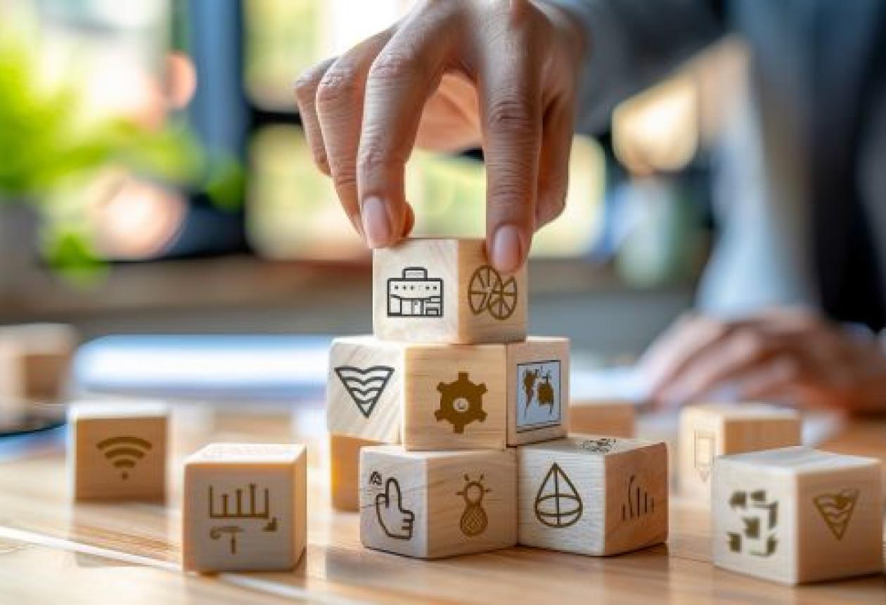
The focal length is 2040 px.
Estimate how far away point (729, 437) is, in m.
0.671
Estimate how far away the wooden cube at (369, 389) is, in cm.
61.4
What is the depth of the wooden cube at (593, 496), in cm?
59.0
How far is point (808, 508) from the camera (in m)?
0.560
